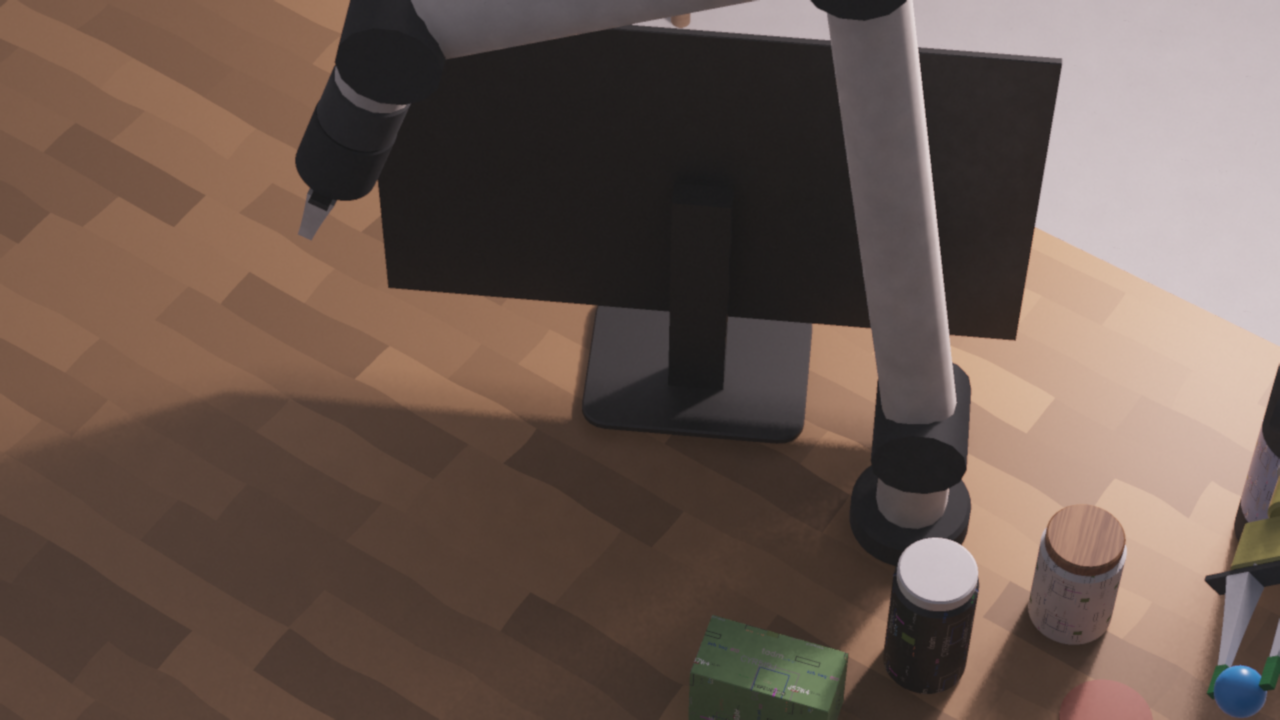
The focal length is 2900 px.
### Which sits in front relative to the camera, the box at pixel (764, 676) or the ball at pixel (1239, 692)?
The ball

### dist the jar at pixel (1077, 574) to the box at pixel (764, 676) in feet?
1.0 ft

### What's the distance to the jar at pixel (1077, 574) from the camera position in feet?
8.5 ft

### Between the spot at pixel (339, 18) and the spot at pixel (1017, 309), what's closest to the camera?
The spot at pixel (1017, 309)

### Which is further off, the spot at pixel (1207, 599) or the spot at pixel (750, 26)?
The spot at pixel (750, 26)

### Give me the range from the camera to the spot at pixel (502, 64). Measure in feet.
8.5 ft

